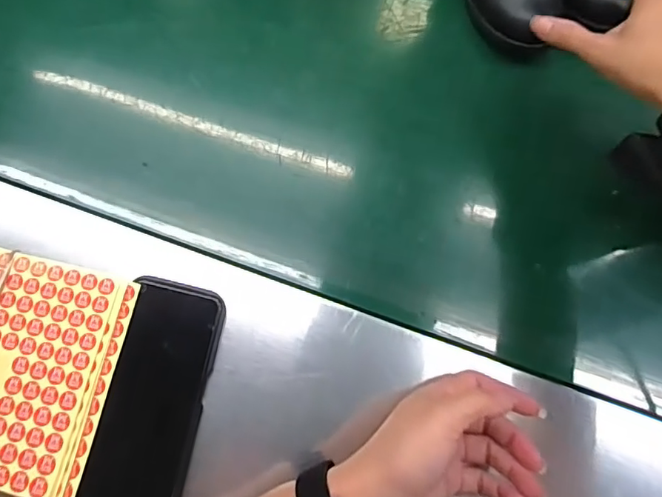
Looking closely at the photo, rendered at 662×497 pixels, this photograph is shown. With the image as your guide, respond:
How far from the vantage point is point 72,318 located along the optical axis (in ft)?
1.192

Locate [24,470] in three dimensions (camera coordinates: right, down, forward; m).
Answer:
(-0.213, 0.153, 0.336)

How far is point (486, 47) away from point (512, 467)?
384 mm

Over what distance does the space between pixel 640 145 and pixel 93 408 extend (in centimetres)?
44.4

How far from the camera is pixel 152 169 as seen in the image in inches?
18.03

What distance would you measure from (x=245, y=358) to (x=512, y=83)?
0.376m

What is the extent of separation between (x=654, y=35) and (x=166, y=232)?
1.297 feet

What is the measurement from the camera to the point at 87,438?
35.6 centimetres

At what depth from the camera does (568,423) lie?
0.558m

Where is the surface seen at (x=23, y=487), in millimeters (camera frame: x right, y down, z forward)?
(-213, 163, 334)

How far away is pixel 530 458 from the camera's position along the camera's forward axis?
0.383 meters

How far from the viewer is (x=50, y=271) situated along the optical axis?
367 mm

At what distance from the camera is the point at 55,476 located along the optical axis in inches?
13.40

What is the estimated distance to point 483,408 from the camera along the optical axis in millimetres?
359

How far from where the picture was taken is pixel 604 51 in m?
0.414

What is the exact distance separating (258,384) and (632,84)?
0.349 metres

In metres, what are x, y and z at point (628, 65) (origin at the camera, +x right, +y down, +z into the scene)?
(0.204, -0.134, 0.402)

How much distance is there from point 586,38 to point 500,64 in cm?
12.3
